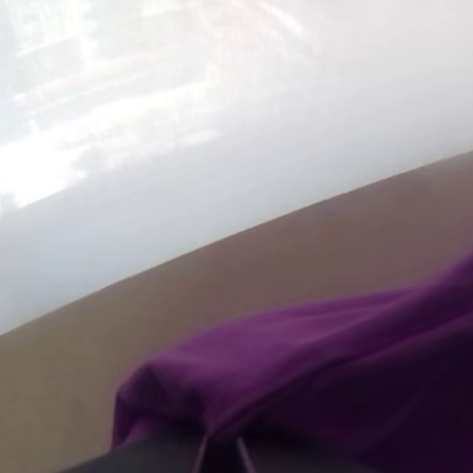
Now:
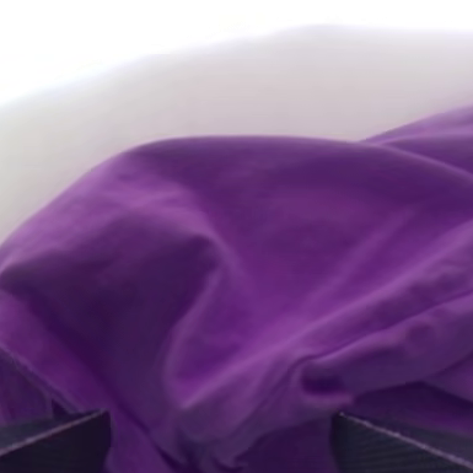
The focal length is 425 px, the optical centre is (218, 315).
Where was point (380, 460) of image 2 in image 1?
on the gripper
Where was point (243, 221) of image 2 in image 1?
out of view
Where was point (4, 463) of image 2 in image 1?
on the gripper
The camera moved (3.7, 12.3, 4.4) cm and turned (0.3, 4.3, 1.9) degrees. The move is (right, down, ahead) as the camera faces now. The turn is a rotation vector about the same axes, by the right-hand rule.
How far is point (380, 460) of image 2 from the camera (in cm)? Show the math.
In image 1: it moves with the camera, so can't triangulate
Depth ≈ 8.3 cm
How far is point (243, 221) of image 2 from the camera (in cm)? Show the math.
In image 1: out of view, so can't triangulate
Depth ≈ 14.7 cm
